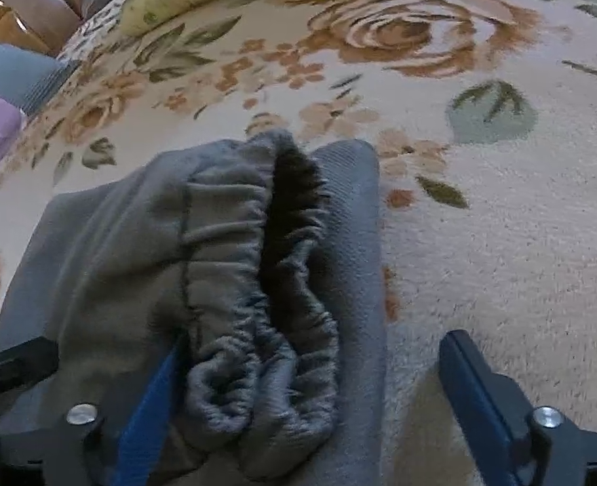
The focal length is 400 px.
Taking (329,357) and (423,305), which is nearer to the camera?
(329,357)

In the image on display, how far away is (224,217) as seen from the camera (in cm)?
10.2

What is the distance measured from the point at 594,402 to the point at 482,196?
8.9 cm

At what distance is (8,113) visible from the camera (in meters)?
0.590

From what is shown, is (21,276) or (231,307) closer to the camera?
(231,307)

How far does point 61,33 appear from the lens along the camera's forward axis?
83.8cm

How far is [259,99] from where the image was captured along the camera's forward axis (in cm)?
26.6

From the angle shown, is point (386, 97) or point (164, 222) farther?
point (386, 97)

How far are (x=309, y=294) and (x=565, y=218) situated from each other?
98 millimetres

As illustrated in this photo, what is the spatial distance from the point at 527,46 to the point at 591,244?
13.3cm

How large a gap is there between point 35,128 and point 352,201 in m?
0.678

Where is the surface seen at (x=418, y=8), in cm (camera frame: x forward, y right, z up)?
(24.7, 8.6, 17.0)

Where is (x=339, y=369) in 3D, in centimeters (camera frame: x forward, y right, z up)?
(10.1, 1.0, -3.3)

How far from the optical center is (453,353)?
99 mm

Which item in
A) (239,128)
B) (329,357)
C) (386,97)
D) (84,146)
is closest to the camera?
(329,357)

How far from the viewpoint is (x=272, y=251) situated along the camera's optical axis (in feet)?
0.365

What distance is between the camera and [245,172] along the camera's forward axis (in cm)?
10.4

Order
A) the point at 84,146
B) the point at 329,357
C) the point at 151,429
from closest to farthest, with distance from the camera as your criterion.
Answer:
the point at 151,429 → the point at 329,357 → the point at 84,146

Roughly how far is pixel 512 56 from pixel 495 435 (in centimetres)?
19.7

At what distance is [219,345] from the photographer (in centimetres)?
9.4

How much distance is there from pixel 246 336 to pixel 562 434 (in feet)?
0.243

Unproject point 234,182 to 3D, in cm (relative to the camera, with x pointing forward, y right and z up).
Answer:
(10.5, -1.7, 1.6)

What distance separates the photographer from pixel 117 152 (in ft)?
1.051
